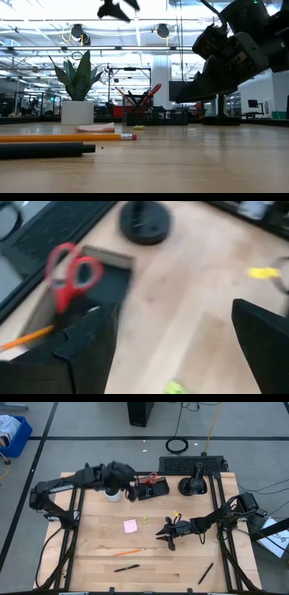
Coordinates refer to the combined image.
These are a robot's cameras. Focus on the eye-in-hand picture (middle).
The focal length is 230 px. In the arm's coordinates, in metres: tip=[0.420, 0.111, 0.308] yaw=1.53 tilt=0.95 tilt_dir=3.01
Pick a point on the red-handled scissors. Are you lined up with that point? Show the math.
Red-handled scissors: at (71, 275)
Spot straight below the gripper: (133, 388)
Offset right in the picture ≈ -0.108 m
Offset up in the picture ≈ 0.140 m
Picture right, in the arm's axes = (cos(yaw), sin(yaw)) = (cos(1.53), sin(1.53)) = (0.041, 0.999)
Picture up, in the arm's axes = (-sin(yaw), cos(yaw)) = (-0.999, 0.041)
Move = offset right × picture right + offset up × picture up = -0.108 × (0.041, 0.999) + 0.140 × (-0.999, 0.041) = (-0.144, -0.102) m
Goal = tip + move = (0.420, 0.111) + (-0.144, -0.102) = (0.276, 0.009) m
Length of the move = √((-0.144)² + (-0.102)²) = 0.176 m
Lined up (within 0.02 m)? 0.176 ≥ 0.02, so no
